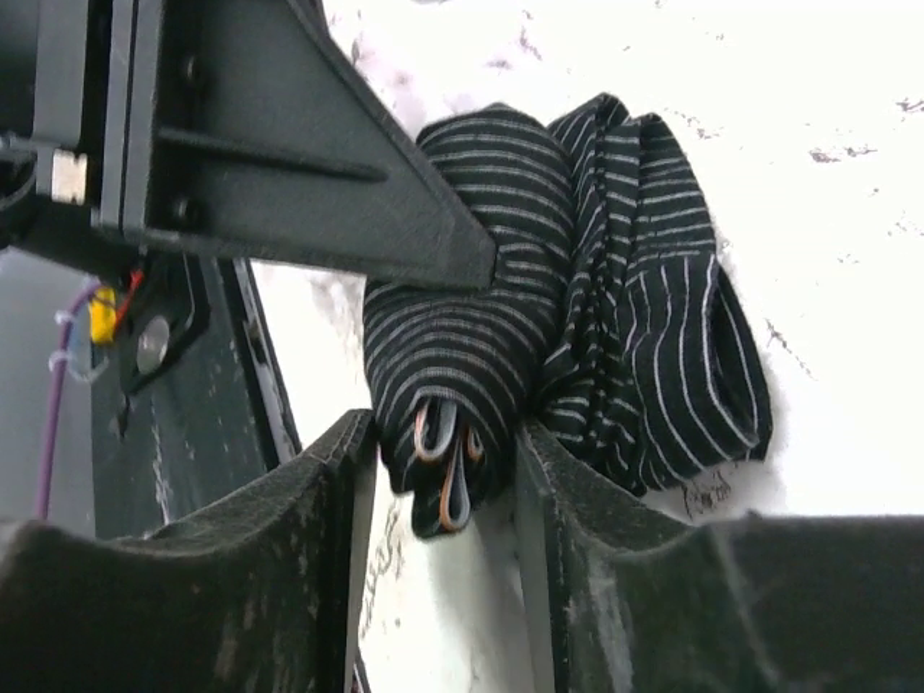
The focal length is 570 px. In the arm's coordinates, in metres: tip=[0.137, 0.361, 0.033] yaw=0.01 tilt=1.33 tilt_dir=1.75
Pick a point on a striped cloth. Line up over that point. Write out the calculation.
Striped cloth: pixel (608, 332)
Going straight down, the gripper lands at: (444, 424)
Offset right in the picture: about 0.044 m
Offset up in the picture: about 0.018 m
Picture right, in the arm's axes = (cos(yaw), sin(yaw)) = (cos(0.01), sin(0.01)) = (1.000, 0.010)
Picture up, in the arm's axes = (-sin(yaw), cos(yaw)) = (-0.010, 1.000)
Move = offset right * picture right + offset up * picture up = 0.044 * (1.000, 0.010) + 0.018 * (-0.010, 1.000) = (0.044, 0.018) m
New position = tip + move = (0.137, 0.361) + (0.044, 0.018) = (0.181, 0.379) m
Length of the move = sqrt(0.044^2 + 0.018^2) = 0.048 m
Lined up before moving (within 0.02 m)? 0.048 >= 0.02, so no
